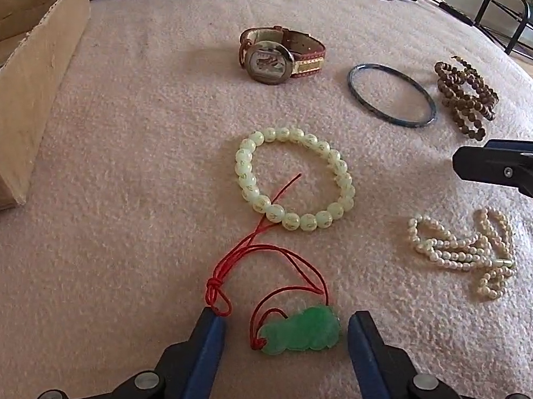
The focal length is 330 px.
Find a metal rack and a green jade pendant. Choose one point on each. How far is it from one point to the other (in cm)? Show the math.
Metal rack: pixel (526, 13), depth ~ 109.7 cm
Green jade pendant: pixel (301, 331), depth ~ 12.0 cm
Offset in the image plane ~ 173.5 cm
Depth offset = 109.7 - 12.0 = 97.7 cm
Straight-line distance = sqrt(offset in the image plane**2 + depth offset**2) = sqrt(173.5**2 + 97.7**2) = 199.1 cm
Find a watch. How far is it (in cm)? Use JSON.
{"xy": [276, 54], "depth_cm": 19.1}
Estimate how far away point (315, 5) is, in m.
0.307
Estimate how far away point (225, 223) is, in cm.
14.1
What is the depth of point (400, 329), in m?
0.129
